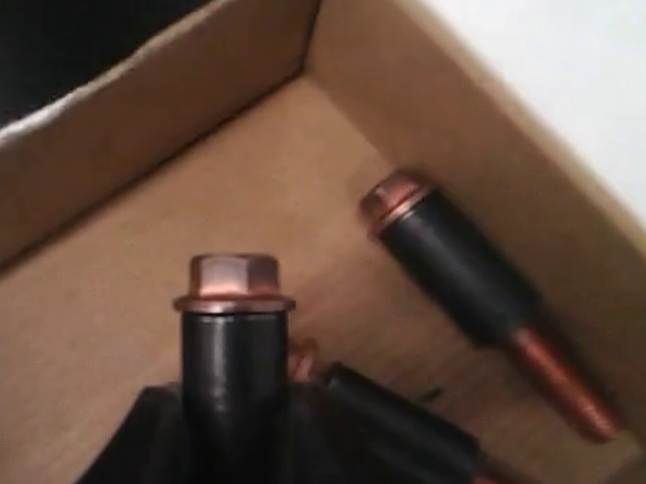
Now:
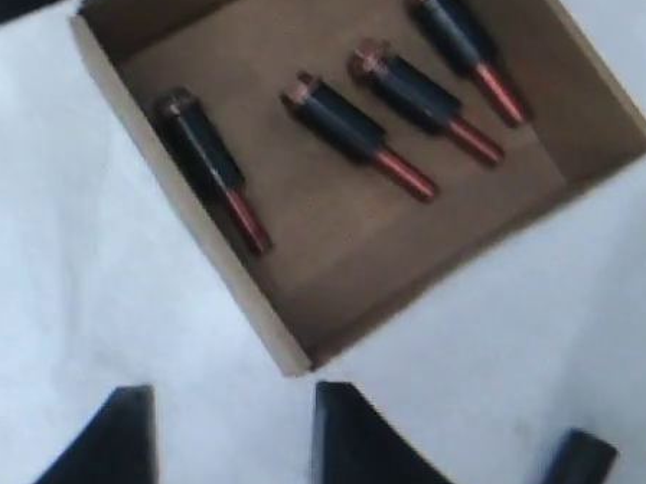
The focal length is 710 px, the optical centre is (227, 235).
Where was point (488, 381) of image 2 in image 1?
out of view
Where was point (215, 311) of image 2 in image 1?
out of view
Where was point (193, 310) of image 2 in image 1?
out of view
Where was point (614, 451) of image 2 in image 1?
out of view
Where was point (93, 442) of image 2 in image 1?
on the gripper
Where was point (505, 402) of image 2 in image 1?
out of view
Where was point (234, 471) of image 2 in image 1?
out of view
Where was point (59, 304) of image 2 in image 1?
out of view
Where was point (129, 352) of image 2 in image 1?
out of view
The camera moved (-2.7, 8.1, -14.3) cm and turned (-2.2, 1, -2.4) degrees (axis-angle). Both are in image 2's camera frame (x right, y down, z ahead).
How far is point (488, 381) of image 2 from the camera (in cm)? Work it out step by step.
Match in image 1: out of view, so can't triangulate
Estimated depth ≈ 28.4 cm
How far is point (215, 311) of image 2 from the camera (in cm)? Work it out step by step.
Match in image 1: out of view, so can't triangulate
Estimated depth ≈ 28.1 cm
